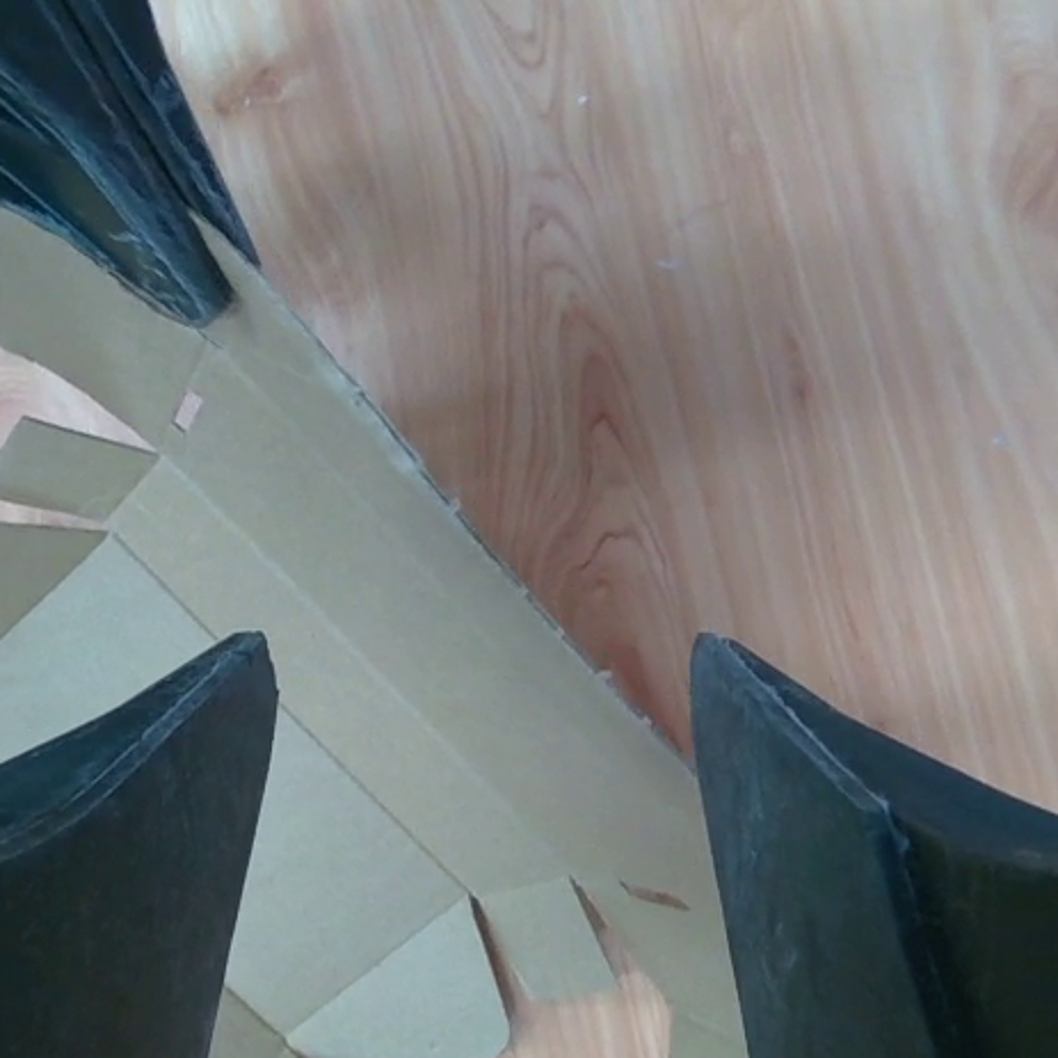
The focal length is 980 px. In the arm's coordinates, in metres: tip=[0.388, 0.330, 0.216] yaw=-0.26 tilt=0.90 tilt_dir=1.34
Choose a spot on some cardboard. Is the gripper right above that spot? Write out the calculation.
Cardboard: pixel (481, 805)
Where the gripper would land: (493, 608)
Offset right in the picture ~ -0.005 m
Offset up in the picture ~ -0.068 m
Picture right, in the arm's axes = (cos(yaw), sin(yaw)) = (cos(-0.26), sin(-0.26)) = (0.966, -0.257)
Picture up, in the arm's axes = (-sin(yaw), cos(yaw)) = (0.257, 0.966)
Move = offset right * picture right + offset up * picture up = -0.005 * (0.966, -0.257) + (-0.068) * (0.257, 0.966) = (-0.022, -0.064) m
New position = tip + move = (0.388, 0.330) + (-0.022, -0.064) = (0.366, 0.266) m
Length of the move = sqrt((-0.022)**2 + (-0.064)**2) = 0.068 m
Lined up (within 0.02 m)? 0.068 >= 0.02, so no
